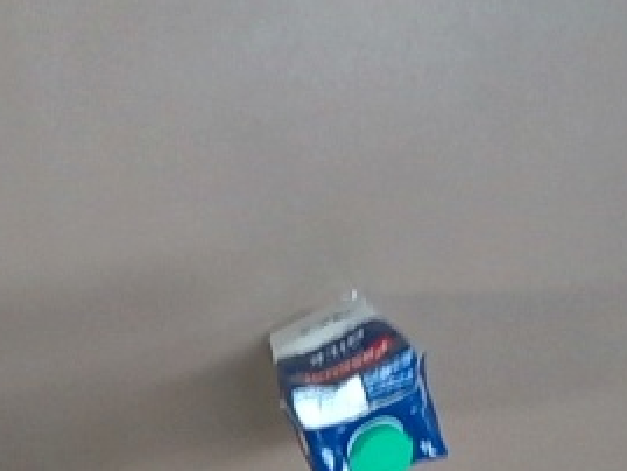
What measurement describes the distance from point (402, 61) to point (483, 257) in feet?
0.49

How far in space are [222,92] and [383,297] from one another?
0.18 metres

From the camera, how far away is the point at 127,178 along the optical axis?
24.76 inches

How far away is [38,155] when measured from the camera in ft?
2.04

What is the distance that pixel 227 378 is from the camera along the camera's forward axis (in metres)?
0.65

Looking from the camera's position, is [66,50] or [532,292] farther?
[532,292]

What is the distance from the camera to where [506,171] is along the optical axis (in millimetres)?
649

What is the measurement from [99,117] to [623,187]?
371mm

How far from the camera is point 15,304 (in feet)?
2.07

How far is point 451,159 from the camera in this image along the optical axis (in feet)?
2.12

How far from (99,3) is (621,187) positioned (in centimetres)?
38.4

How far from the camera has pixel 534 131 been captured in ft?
2.12

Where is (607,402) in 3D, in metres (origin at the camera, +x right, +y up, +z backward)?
(0.217, -0.124, -0.675)

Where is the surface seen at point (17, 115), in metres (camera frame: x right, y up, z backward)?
(-0.204, 0.082, -0.618)

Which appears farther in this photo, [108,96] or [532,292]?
[532,292]

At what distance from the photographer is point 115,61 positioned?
0.62 meters

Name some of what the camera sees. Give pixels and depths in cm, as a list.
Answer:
- green cap (378,453): 45.2 cm
